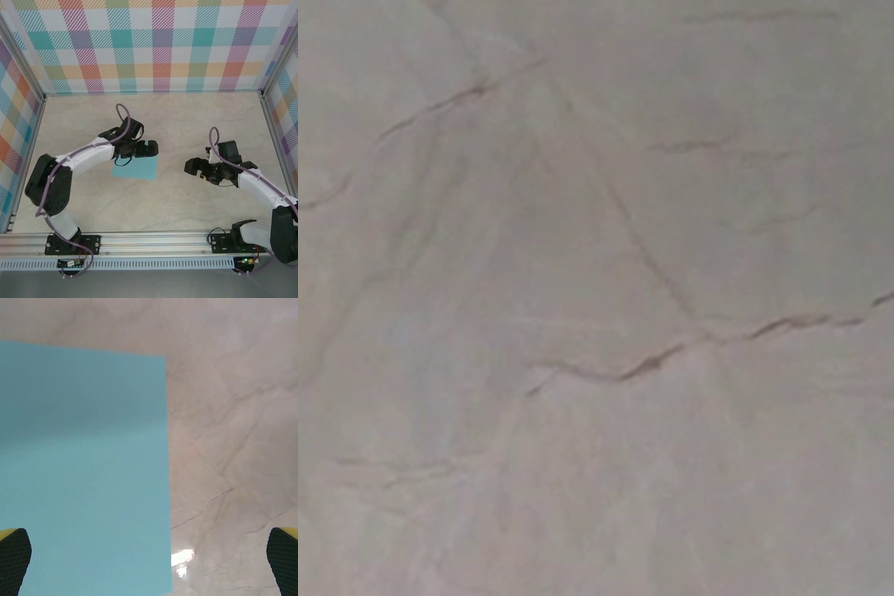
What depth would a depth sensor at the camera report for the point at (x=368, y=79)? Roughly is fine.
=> About 21 centimetres
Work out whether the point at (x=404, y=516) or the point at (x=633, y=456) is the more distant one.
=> The point at (x=404, y=516)
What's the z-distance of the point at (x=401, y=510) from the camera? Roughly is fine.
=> About 21 centimetres
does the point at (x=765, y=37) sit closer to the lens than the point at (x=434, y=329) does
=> Yep
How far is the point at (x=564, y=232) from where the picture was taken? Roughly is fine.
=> About 18 centimetres
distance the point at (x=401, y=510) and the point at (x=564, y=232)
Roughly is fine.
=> About 6 centimetres
